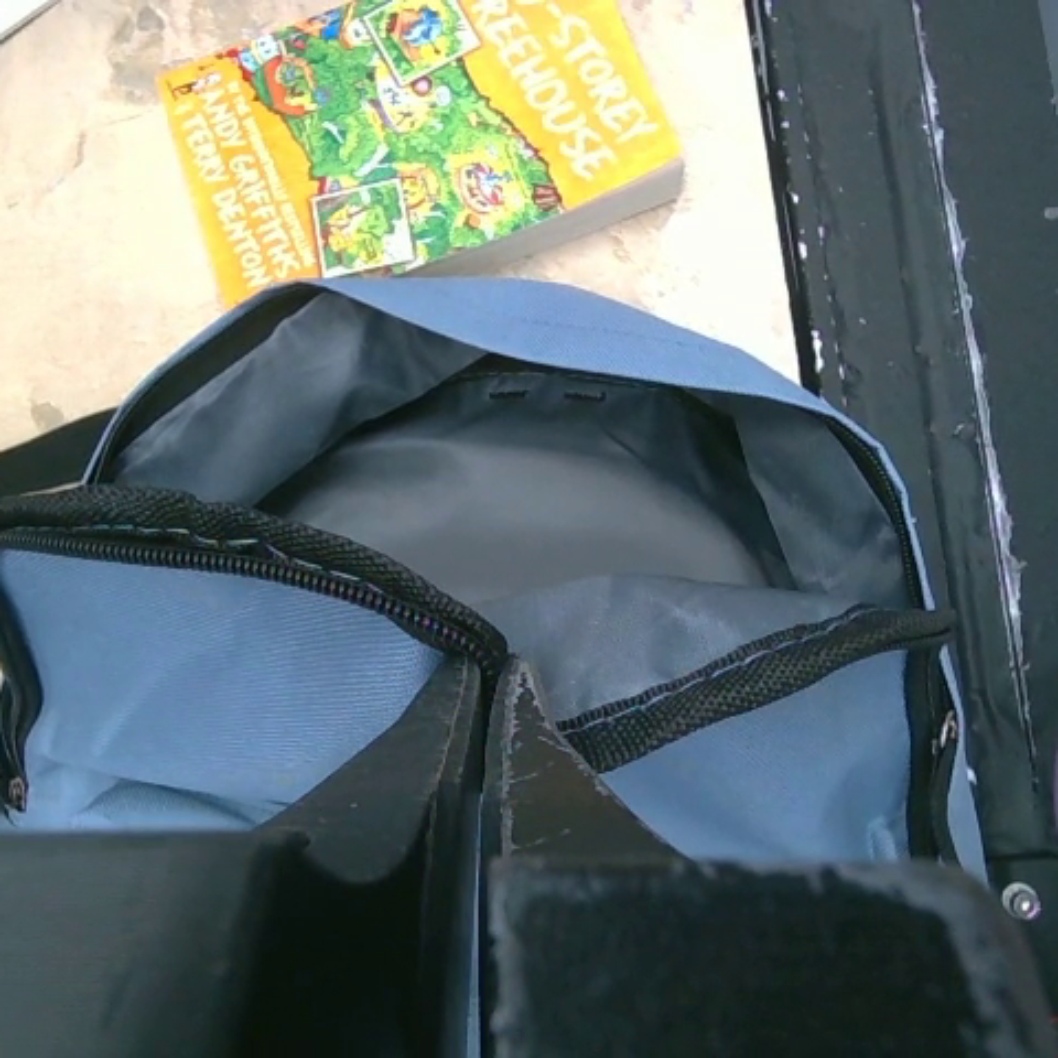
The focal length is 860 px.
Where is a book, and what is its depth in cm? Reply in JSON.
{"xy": [380, 137], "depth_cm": 36.0}
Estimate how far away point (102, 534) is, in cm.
14.8
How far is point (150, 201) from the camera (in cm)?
39.0
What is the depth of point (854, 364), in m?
0.353
